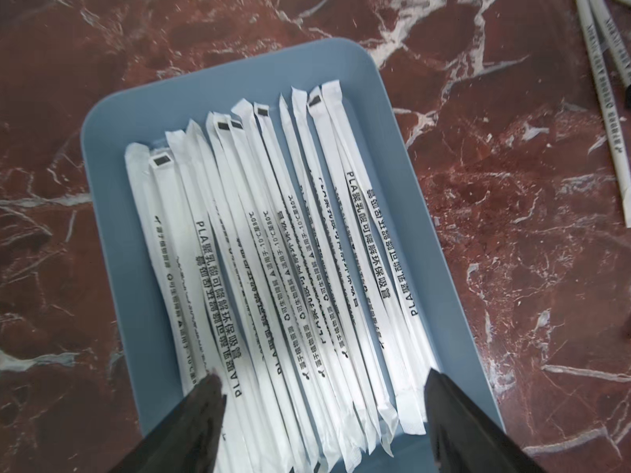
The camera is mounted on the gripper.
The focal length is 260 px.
- camera-to-point (525, 92) distance: 0.216 m.
- the storage box at (110, 213) z-depth: 0.161 m.
- camera range to point (169, 357): 0.173 m.
- d(the storage box at (110, 213), point (362, 156)): 0.168 m.
- line length point (348, 399) to point (169, 357): 0.118 m.
- which farther point (362, 156) or point (357, 437): Point (362, 156).
